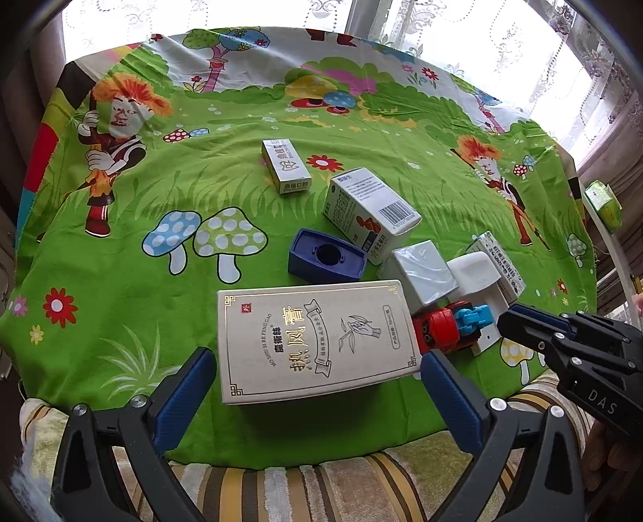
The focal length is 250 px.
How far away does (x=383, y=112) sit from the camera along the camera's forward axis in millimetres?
354

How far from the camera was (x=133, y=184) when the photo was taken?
0.184 m

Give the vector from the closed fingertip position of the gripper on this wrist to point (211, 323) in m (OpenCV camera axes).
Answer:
(-0.068, -0.005, 0.018)

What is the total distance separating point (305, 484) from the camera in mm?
92

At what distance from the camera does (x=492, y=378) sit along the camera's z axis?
0.161 m

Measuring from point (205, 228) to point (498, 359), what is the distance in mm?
276

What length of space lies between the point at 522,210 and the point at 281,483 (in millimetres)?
499

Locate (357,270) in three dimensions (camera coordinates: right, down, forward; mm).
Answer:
(26, -5, 160)

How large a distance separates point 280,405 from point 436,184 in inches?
11.65

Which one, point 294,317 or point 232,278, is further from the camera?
point 232,278

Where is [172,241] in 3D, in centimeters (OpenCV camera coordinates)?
(-11.2, -2.9, 16.8)

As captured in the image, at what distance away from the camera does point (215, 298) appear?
6.20 inches

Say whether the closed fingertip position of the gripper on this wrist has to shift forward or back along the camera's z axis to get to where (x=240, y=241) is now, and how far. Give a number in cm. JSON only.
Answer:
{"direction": "forward", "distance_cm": 5.1}

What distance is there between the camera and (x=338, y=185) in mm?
176

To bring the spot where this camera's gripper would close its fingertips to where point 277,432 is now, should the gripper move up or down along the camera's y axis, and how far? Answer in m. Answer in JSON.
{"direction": "down", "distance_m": 0.056}

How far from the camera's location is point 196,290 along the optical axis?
15.6 centimetres

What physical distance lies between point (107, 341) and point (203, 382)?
0.091 metres

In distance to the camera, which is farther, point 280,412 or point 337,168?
point 337,168

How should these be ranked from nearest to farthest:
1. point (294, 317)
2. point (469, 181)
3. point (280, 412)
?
point (294, 317) < point (280, 412) < point (469, 181)

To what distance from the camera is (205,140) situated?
242 mm

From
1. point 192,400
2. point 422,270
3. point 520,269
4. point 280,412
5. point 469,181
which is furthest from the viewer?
point 469,181

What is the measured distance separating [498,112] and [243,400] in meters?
0.712

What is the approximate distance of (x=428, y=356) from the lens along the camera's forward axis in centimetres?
10.1

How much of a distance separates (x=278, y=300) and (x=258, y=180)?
0.508 ft

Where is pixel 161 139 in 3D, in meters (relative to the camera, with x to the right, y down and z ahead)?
(-0.199, -0.177, 0.234)

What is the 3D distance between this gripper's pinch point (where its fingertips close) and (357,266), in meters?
0.058

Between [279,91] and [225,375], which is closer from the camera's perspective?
[225,375]
